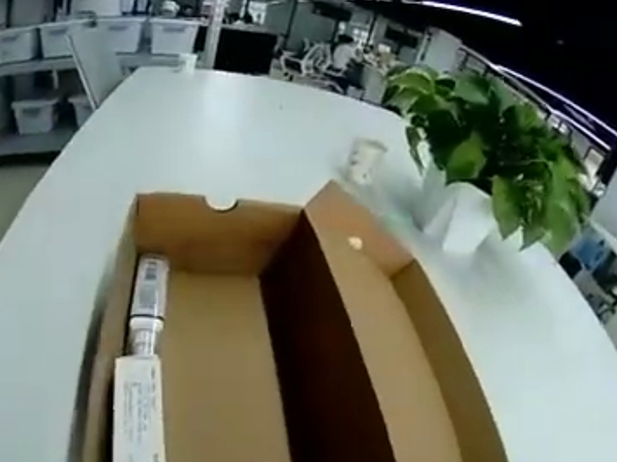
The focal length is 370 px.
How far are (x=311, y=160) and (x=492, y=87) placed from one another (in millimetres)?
391

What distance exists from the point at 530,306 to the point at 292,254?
50.0 centimetres

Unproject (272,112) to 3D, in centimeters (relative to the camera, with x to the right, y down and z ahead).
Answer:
(-8.6, -33.7, 99.2)

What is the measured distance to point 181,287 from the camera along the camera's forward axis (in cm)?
32.9

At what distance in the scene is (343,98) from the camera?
160.0cm

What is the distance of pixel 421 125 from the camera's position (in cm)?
59.3

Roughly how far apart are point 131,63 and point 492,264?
6.761 ft

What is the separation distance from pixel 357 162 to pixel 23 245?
0.562 m

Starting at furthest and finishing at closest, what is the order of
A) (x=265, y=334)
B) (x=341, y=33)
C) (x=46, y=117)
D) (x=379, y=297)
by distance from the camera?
1. (x=341, y=33)
2. (x=46, y=117)
3. (x=379, y=297)
4. (x=265, y=334)

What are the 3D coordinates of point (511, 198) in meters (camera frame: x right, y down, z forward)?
(0.294, -0.064, 0.474)

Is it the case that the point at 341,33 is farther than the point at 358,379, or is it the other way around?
the point at 341,33

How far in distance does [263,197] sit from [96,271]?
275 mm

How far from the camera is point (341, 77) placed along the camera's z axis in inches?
222.89

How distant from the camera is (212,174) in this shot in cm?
55.7

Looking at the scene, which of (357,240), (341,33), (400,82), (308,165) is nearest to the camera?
(357,240)

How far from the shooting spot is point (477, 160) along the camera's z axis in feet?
1.470

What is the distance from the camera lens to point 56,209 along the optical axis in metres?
0.382

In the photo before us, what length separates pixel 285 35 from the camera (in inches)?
226.26

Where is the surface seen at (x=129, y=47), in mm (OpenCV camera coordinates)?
(-977, -1207, 1872)

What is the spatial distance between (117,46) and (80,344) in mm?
2234

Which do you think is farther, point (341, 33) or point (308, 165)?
point (341, 33)

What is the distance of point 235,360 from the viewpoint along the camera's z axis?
28.1 cm

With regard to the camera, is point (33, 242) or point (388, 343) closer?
point (388, 343)
